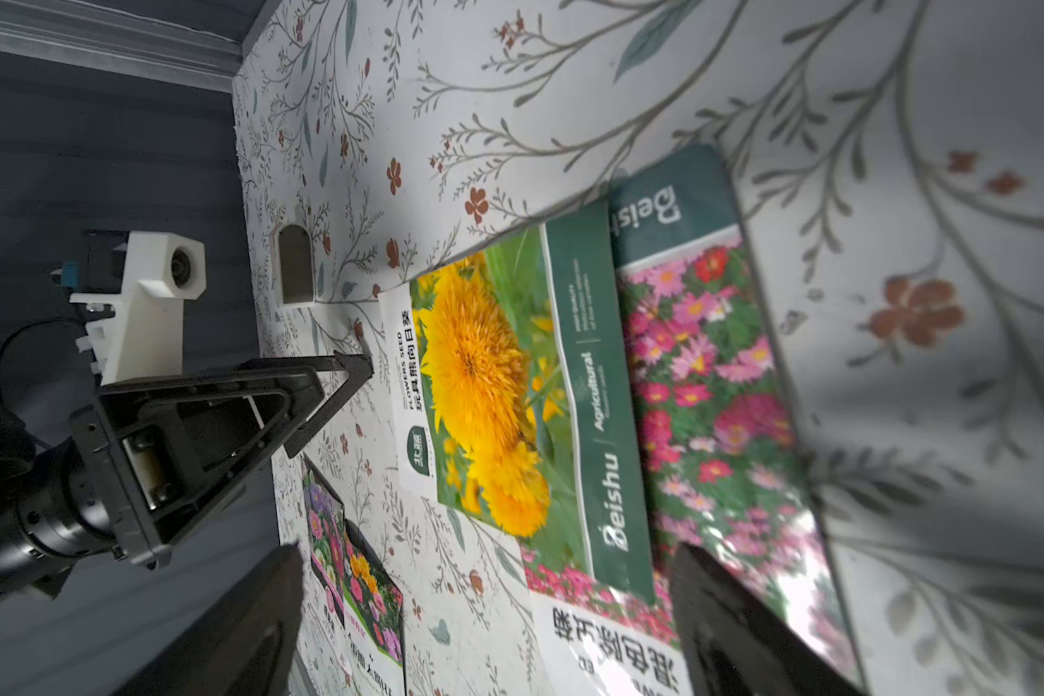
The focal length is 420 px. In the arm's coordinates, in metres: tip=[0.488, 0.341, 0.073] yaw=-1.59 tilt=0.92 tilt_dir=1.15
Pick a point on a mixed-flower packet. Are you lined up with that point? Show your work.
Mixed-flower packet: at (728, 496)
Spot straight below the gripper: (636, 486)
Gap right in the image ≈ 0.025 m
Gap up in the image ≈ 0.006 m, ignoring height (the point only appears below the landing spot because of the viewpoint)
Image right, in the arm's axes = (cos(yaw), sin(yaw)) = (cos(-1.59), sin(-1.59)) = (-0.019, -1.000)
Image up, in the arm's axes = (-sin(yaw), cos(yaw)) = (1.000, -0.019)
Move = gap right × image right + gap up × image up = 0.025 × (-0.019, -1.000) + 0.006 × (1.000, -0.019) = (0.006, -0.025) m
Goal = tip + move = (0.488, 0.341) + (0.006, -0.025) = (0.494, 0.316) m
Length of the move = √(0.006² + (-0.025)²) = 0.026 m
Lined up (within 0.02 m)? 0.026 ≥ 0.02, so no
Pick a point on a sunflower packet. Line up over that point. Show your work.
Sunflower packet: at (513, 408)
Spot straight below the gripper: (636, 486)
Gap right in the image ≈ -0.057 m
Gap up in the image ≈ 0.008 m
Image right, in the arm's axes = (cos(yaw), sin(yaw)) = (cos(-1.59), sin(-1.59)) = (-0.019, -1.000)
Image up, in the arm's axes = (-sin(yaw), cos(yaw)) = (1.000, -0.019)
Move = gap right × image right + gap up × image up = -0.057 × (-0.019, -1.000) + 0.008 × (1.000, -0.019) = (0.009, 0.057) m
Goal = tip + move = (0.488, 0.341) + (0.009, 0.057) = (0.497, 0.398) m
Length of the move = √(0.009² + 0.057²) = 0.058 m
Already lined up (within 0.02 m)? 0.058 ≥ 0.02, so no
